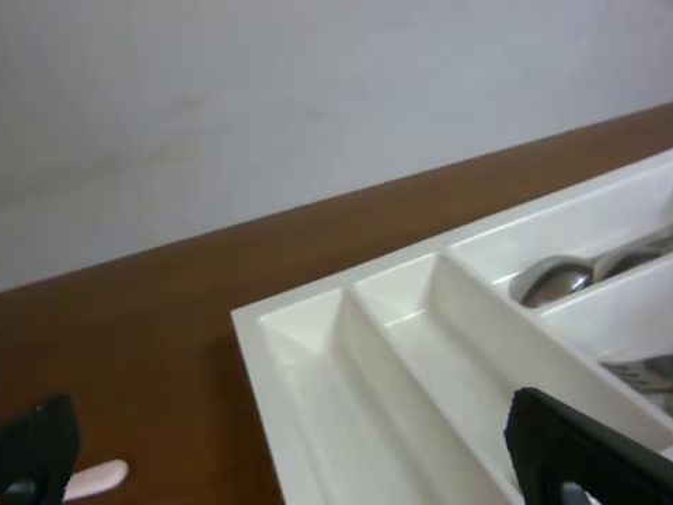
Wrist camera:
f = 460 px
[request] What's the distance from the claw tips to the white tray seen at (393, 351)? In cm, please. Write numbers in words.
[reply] twenty centimetres
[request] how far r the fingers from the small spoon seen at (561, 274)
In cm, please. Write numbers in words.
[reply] thirty-four centimetres
